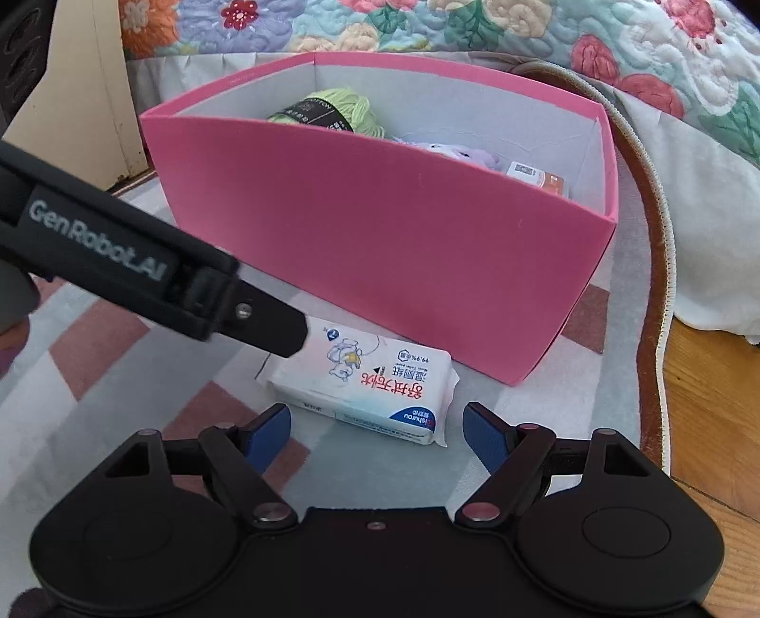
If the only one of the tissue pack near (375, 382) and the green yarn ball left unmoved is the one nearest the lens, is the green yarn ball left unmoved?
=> no
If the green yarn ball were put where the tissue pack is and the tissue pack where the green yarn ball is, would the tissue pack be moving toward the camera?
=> no
